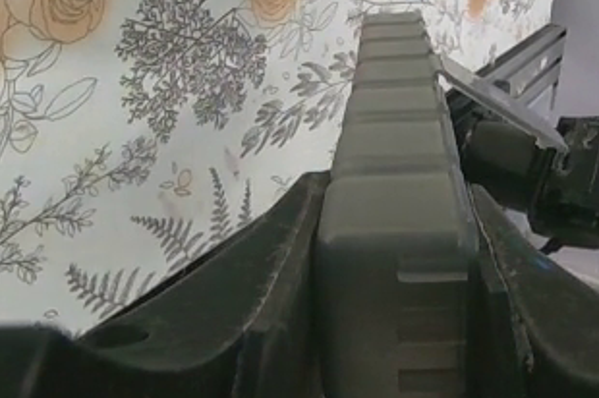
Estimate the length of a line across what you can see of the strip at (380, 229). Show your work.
Physical size: about 2.3 cm
Edge pixels: (319, 226), (477, 236)
Apparent size = sqrt((477 - 319)^2 + (236 - 226)^2) = 158 px
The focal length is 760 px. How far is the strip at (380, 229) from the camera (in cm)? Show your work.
Distance from the camera = focal length * physical size / apparent size = 760 * 2.3 / 158 = 11.1 cm
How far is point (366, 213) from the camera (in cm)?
11.2
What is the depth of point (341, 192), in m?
0.120
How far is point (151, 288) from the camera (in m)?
0.284
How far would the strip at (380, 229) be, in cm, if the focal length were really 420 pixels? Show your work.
Distance from the camera = focal length * physical size / apparent size = 420 * 2.3 / 158 = 6.1 cm
